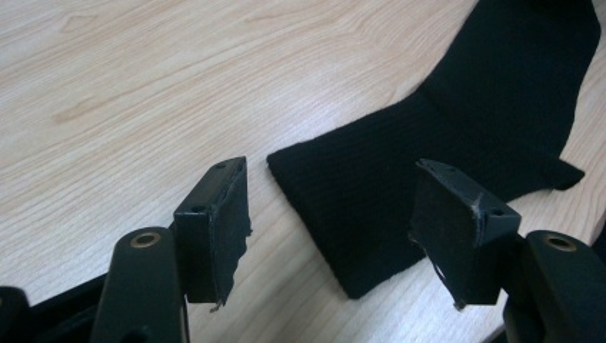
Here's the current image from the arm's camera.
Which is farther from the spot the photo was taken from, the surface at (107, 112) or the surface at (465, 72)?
the surface at (465, 72)
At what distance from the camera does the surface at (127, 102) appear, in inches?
6.2 inches
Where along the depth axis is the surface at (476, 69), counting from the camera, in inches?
7.5 inches
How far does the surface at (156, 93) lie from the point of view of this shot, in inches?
6.4 inches
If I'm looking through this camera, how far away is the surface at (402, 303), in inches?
5.0 inches
